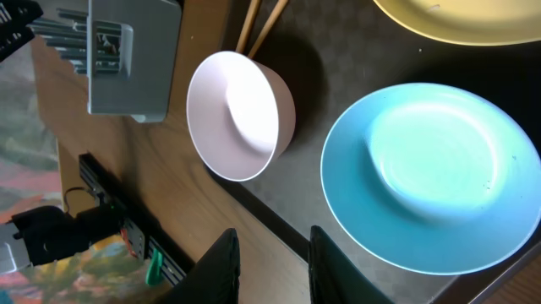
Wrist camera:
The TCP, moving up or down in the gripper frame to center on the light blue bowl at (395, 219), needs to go 66 mm down.
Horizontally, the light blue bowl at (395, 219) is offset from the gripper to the right.
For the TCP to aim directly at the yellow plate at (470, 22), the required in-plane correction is 123 mm right and 74 mm up.
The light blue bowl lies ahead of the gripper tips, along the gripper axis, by 99 mm.
